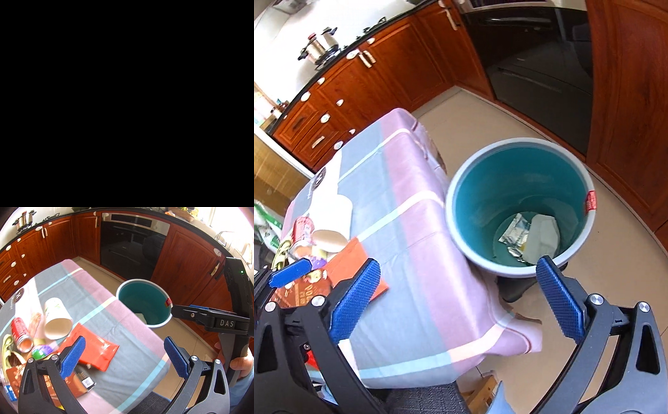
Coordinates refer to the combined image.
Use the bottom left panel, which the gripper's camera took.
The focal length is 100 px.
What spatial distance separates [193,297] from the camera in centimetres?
55.2

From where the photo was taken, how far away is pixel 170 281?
2.014ft

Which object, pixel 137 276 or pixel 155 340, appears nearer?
pixel 155 340

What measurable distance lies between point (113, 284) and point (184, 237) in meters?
0.793

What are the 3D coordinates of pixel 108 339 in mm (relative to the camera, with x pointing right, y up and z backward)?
(-35, -64, -212)

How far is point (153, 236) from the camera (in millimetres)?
466

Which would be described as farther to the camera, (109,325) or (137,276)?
(137,276)

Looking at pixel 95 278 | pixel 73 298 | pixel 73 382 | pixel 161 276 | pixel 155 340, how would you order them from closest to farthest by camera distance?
pixel 73 382 → pixel 155 340 → pixel 73 298 → pixel 161 276 → pixel 95 278

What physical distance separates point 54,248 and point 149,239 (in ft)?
3.530

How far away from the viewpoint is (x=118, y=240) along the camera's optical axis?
645mm

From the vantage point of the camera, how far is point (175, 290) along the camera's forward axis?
63.0cm

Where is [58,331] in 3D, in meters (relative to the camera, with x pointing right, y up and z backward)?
(-0.147, -0.047, -0.180)

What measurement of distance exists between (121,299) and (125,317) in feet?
0.673

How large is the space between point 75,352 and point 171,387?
32.20 inches

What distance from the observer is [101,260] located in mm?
950

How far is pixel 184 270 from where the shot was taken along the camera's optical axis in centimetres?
49.1

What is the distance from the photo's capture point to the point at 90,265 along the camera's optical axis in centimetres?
114.5

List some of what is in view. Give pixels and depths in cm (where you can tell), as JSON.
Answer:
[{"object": "black oven", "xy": [131, 245], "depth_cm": 61.4}, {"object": "brown carton", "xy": [70, 382], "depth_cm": 12.2}, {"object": "red packet", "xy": [97, 350], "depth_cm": 17.6}, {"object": "white paper cup", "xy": [55, 317], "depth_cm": 15.2}, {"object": "red can", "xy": [20, 331]}, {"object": "green-purple ball", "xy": [41, 351]}]
